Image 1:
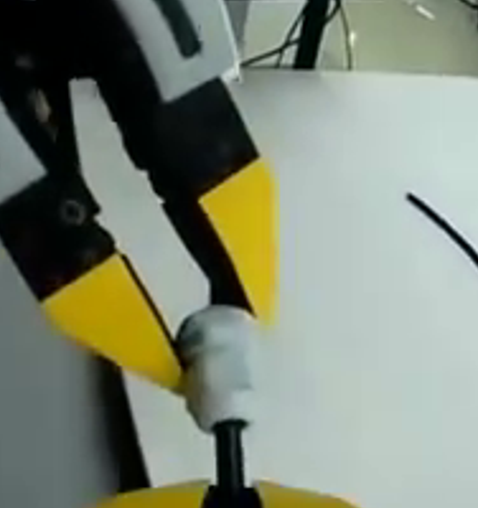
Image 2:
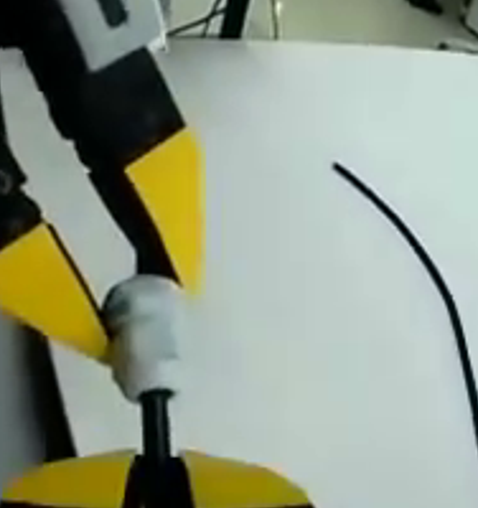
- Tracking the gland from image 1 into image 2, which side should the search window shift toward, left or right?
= left
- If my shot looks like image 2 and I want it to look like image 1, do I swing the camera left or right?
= left
